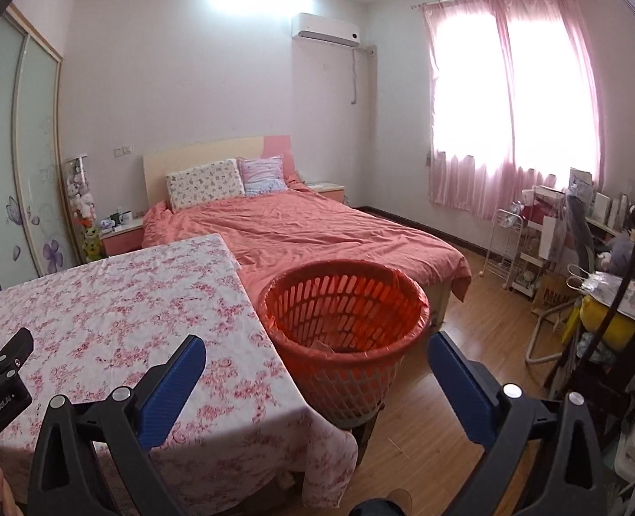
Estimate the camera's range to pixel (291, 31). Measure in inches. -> 84.8 in.
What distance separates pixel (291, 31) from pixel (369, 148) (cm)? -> 177.6 cm.
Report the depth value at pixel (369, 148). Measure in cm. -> 320.5 cm.
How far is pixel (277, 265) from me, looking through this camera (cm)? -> 108.6 cm.
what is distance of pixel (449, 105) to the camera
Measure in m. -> 2.069 m.
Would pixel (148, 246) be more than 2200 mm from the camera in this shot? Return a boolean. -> False
